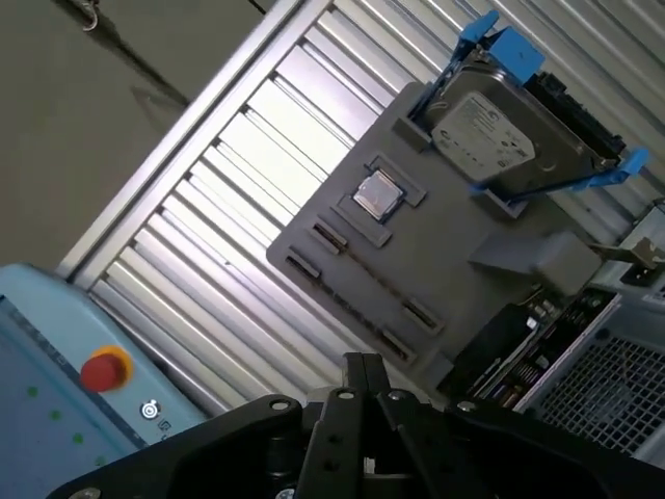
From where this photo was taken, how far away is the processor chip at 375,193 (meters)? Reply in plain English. I'd say 0.353 meters.
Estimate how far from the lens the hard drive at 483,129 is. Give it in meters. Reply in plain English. Estimated at 0.274 meters.
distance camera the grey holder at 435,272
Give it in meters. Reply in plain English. The depth is 0.368 meters.
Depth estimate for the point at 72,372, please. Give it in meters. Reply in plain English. Close to 0.345 meters.
